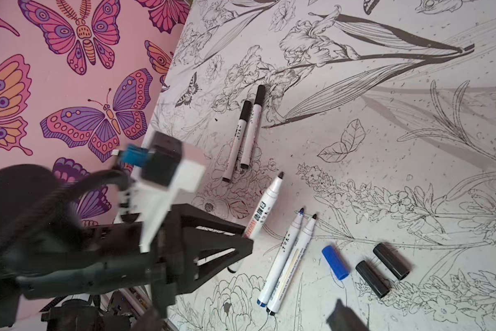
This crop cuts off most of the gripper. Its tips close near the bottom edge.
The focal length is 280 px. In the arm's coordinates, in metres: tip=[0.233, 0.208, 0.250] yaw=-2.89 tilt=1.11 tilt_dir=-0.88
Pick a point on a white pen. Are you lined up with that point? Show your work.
White pen: at (290, 238)
Going straight down, the gripper lands at: (409, 320)
Error right in the image ~ -0.110 m
Error up in the image ~ 0.085 m
Image right, in the arm's axes = (cos(yaw), sin(yaw)) = (cos(-2.89), sin(-2.89)) = (-0.969, -0.249)
Image up, in the arm's axes = (-sin(yaw), cos(yaw)) = (0.249, -0.969)
Move = error right * image right + error up * image up = -0.110 * (-0.969, -0.249) + 0.085 * (0.249, -0.969) = (0.128, -0.055) m
New position = tip + move = (0.233, 0.208) + (0.128, -0.055) = (0.361, 0.153) m
Length of the move = sqrt(0.128**2 + (-0.055)**2) = 0.139 m
Lined up (within 0.02 m)? 0.139 >= 0.02, so no
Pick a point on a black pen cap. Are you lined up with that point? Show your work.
Black pen cap: at (386, 256)
Going straight down, the gripper lands at: (409, 320)
Error right in the image ~ -0.005 m
Error up in the image ~ 0.053 m
Image right, in the arm's axes = (cos(yaw), sin(yaw)) = (cos(-2.89), sin(-2.89)) = (-0.969, -0.249)
Image up, in the arm's axes = (-sin(yaw), cos(yaw)) = (0.249, -0.969)
Move = error right * image right + error up * image up = -0.005 * (-0.969, -0.249) + 0.053 * (0.249, -0.969) = (0.018, -0.050) m
New position = tip + move = (0.233, 0.208) + (0.018, -0.050) = (0.251, 0.158) m
Length of the move = sqrt(0.018**2 + (-0.050)**2) = 0.053 m
Lined up (within 0.02 m)? 0.053 >= 0.02, so no
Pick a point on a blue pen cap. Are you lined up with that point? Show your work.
Blue pen cap: at (331, 254)
Going straight down, the gripper lands at: (409, 320)
Error right in the image ~ -0.060 m
Error up in the image ~ 0.062 m
Image right, in the arm's axes = (cos(yaw), sin(yaw)) = (cos(-2.89), sin(-2.89)) = (-0.969, -0.249)
Image up, in the arm's axes = (-sin(yaw), cos(yaw)) = (0.249, -0.969)
Move = error right * image right + error up * image up = -0.060 * (-0.969, -0.249) + 0.062 * (0.249, -0.969) = (0.074, -0.045) m
New position = tip + move = (0.233, 0.208) + (0.074, -0.045) = (0.307, 0.163) m
Length of the move = sqrt(0.074**2 + (-0.045)**2) = 0.087 m
Lined up (within 0.02 m)? 0.087 >= 0.02, so no
